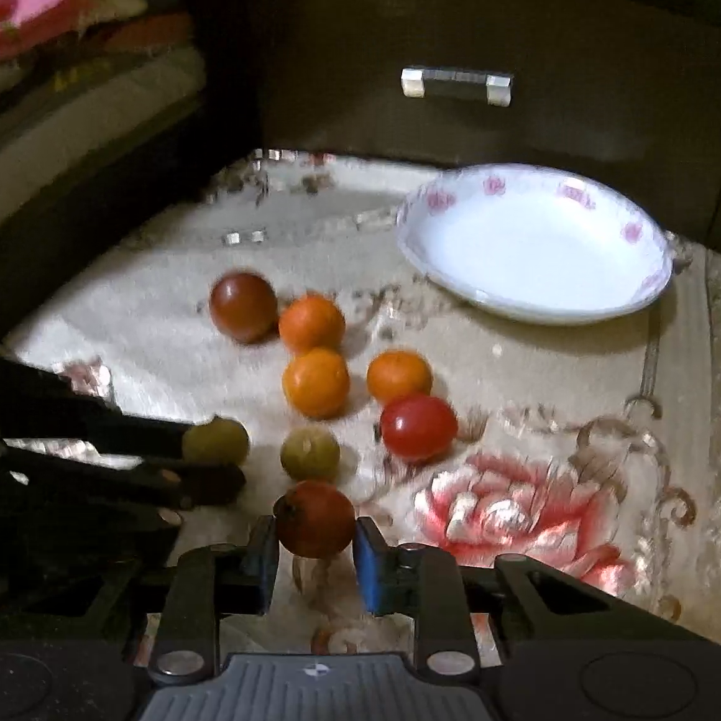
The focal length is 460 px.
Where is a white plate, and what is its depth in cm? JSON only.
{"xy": [532, 243], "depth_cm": 27.2}
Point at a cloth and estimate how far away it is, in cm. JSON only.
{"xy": [677, 408], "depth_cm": 18.5}
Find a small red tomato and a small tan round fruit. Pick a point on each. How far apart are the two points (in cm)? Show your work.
Small red tomato: at (417, 425), depth ≈ 18.7 cm
Small tan round fruit: at (311, 450), depth ≈ 19.2 cm
Offset in the image plane ≈ 4.5 cm
Depth offset = 19.2 - 18.7 = 0.5 cm
Straight-line distance = sqrt(offset in the image plane^2 + depth offset^2) = sqrt(4.5^2 + 0.5^2) = 4.5 cm
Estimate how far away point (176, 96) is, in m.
0.383
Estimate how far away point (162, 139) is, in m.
0.393
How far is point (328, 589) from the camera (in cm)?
17.3
